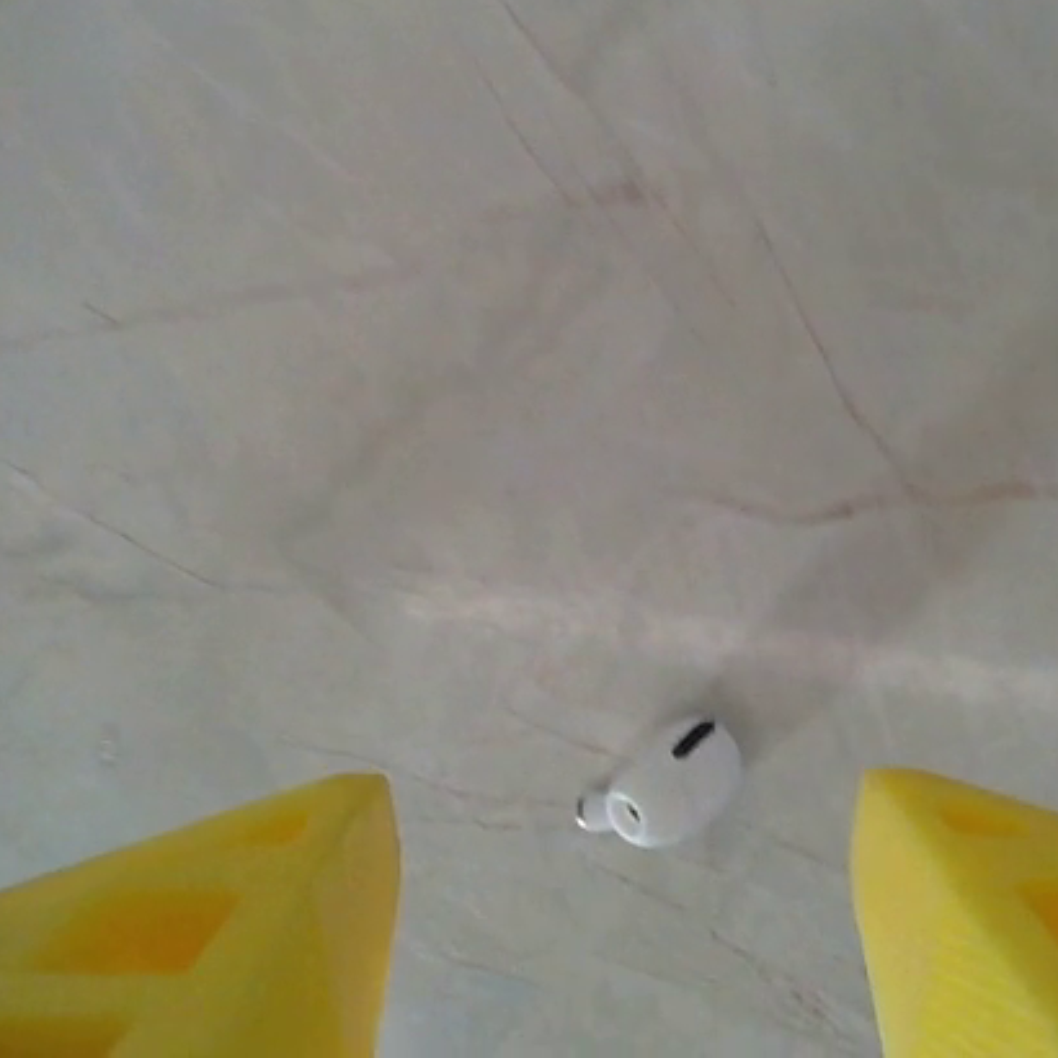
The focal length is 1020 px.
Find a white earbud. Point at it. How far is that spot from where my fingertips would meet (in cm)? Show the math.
Where the fingertips would meet: at (620, 824), depth ≈ 9.3 cm
White earbud: at (659, 801), depth ≈ 15.5 cm
Forward = object depth - fingertip depth = 15.5 - 9.3 = 6.2 cm
Right of the fingertips ≈ 0.7 cm
Down from the fingertips ≈ 2.0 cm
Distance = √(forward² + right² + down²) = √(6.2² + 0.7² + 2.0²) = 6.6 cm
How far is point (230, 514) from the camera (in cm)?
18.0
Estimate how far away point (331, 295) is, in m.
0.160
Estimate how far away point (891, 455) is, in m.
0.141
